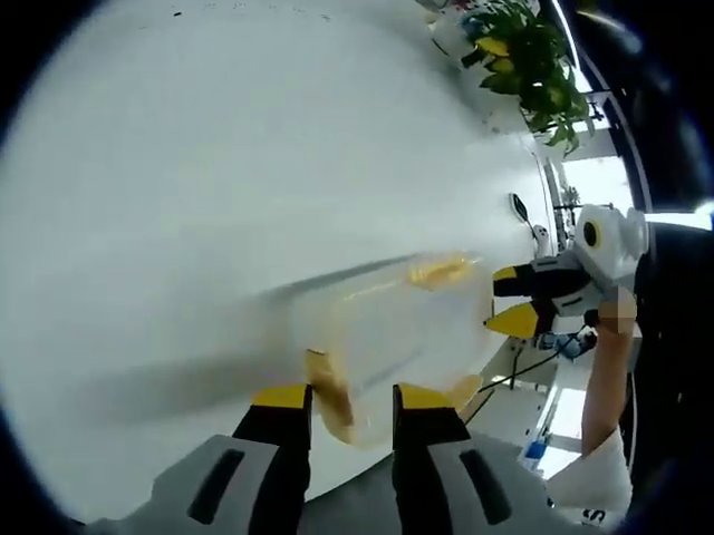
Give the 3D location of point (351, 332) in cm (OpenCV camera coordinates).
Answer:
(-0.1, 4.7, 19.4)

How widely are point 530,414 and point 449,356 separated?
110.44 inches

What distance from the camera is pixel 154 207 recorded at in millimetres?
110

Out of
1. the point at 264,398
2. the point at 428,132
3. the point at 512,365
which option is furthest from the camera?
the point at 512,365

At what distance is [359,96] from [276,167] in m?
0.139

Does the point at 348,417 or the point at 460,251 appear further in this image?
the point at 460,251

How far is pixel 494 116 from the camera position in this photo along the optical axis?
35.6 centimetres

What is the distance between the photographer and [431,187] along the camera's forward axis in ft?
0.853

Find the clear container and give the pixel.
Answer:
(391, 334)

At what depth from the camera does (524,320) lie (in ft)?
0.501

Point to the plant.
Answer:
(533, 61)

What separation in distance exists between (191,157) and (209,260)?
7.6cm

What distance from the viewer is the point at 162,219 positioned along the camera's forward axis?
0.114m

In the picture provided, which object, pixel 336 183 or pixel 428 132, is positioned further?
pixel 428 132

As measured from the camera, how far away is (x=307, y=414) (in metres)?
0.079

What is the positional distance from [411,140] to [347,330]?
226 mm

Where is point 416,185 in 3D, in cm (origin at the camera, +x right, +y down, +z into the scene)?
(7.2, -10.1, 24.4)

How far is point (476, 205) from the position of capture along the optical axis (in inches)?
12.97

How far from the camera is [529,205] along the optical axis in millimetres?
572
